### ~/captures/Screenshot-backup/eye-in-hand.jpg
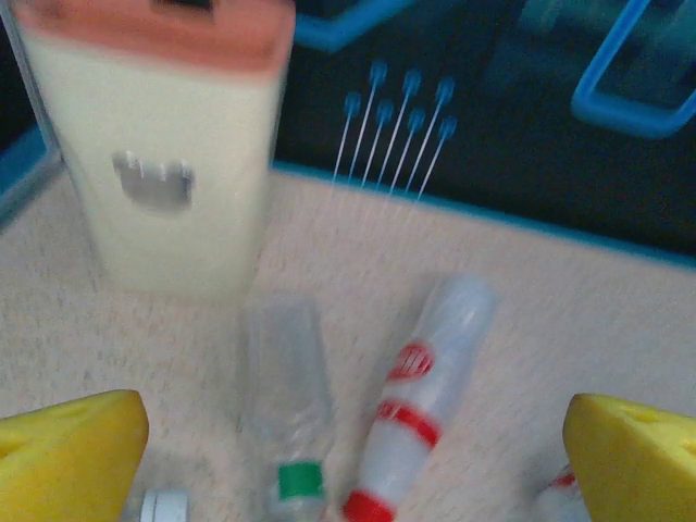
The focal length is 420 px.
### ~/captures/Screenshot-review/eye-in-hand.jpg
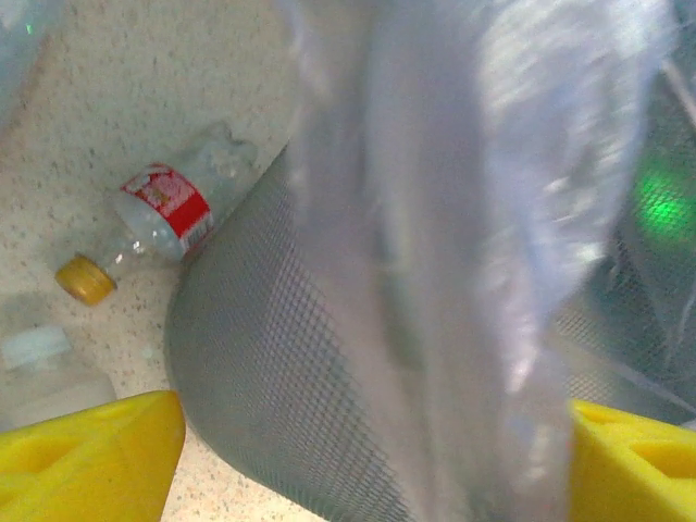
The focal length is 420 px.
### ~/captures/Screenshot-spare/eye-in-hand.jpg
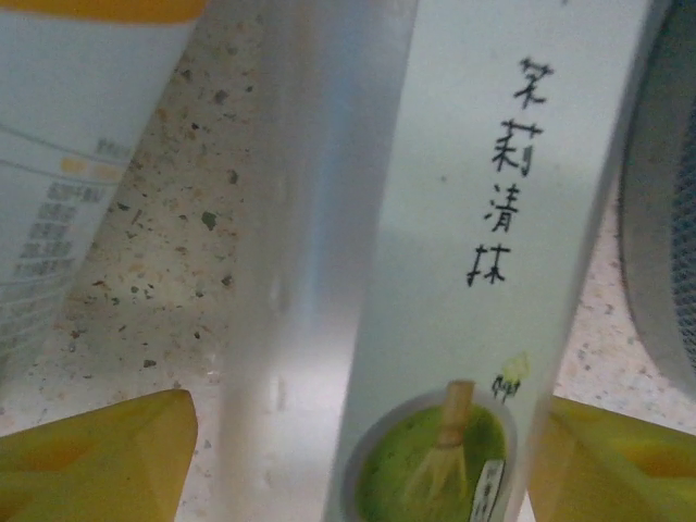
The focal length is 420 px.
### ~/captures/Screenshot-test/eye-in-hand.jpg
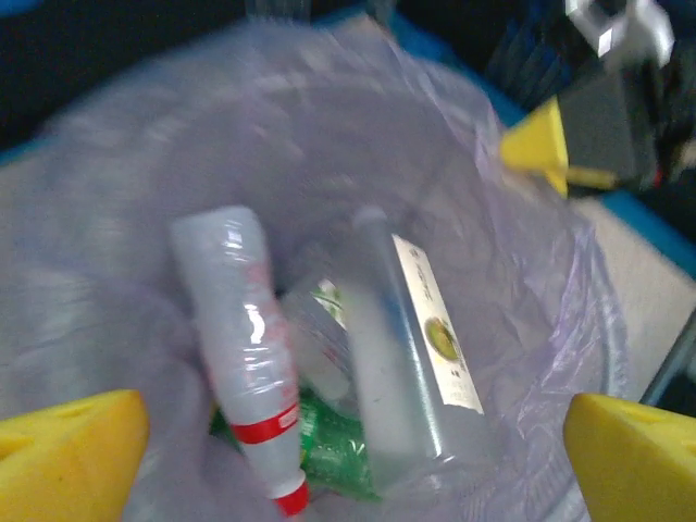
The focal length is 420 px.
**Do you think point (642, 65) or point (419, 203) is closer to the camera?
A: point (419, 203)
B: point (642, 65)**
B

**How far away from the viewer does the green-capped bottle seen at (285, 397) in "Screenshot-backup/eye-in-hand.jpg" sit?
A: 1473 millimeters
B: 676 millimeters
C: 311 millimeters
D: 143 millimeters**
C

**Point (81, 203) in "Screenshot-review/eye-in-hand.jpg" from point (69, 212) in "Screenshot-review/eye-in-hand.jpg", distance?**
11 millimeters

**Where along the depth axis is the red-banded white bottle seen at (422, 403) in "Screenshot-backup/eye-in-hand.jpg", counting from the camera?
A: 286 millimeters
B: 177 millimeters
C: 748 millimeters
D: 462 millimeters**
A

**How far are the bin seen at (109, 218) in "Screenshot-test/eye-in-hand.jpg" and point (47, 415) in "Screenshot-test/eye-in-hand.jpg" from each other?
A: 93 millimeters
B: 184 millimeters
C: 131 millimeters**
C

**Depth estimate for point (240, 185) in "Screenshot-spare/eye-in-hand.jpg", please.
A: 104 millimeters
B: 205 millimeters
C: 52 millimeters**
A

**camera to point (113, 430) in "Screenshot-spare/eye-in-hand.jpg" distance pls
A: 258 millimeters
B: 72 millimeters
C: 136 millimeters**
B

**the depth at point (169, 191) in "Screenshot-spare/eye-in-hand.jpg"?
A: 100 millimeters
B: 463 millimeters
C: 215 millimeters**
A

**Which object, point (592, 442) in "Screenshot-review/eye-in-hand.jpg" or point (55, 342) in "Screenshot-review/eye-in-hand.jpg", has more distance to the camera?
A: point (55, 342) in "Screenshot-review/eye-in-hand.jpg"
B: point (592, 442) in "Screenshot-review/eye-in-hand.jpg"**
A

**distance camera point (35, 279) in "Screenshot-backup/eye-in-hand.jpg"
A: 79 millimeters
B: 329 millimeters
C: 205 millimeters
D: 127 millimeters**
B

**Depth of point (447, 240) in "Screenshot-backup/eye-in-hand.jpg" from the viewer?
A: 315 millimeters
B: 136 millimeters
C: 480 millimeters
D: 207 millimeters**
C

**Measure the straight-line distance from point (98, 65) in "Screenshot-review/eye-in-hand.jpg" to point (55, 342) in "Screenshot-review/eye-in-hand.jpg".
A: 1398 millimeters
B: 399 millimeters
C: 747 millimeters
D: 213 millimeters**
D

